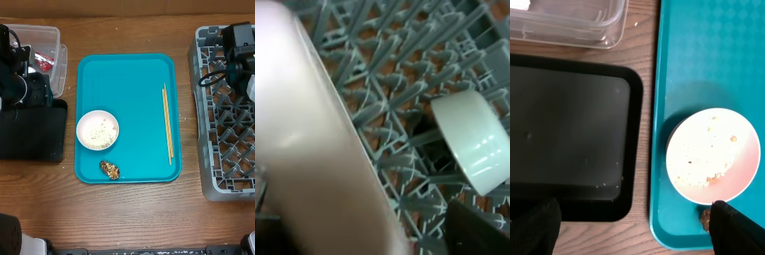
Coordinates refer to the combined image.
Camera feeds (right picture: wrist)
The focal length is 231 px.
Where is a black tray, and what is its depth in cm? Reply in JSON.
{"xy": [522, 127], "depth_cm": 28.5}
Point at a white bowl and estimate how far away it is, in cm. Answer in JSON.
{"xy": [713, 154], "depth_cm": 31.0}
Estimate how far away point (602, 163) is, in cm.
30.6
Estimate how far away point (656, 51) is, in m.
0.299
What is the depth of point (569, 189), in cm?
30.5
